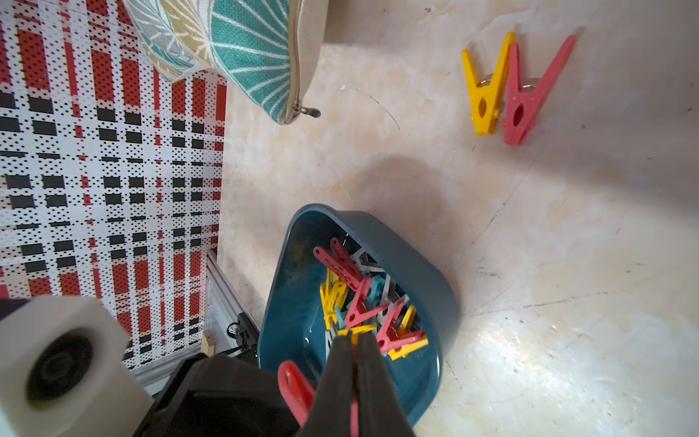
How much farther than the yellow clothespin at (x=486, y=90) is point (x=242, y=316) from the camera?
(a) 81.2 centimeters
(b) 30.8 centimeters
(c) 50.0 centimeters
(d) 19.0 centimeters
(b)

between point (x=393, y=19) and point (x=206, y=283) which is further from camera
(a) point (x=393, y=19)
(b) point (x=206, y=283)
(b)

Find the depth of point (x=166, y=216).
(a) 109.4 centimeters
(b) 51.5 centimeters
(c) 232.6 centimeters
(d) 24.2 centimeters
(b)

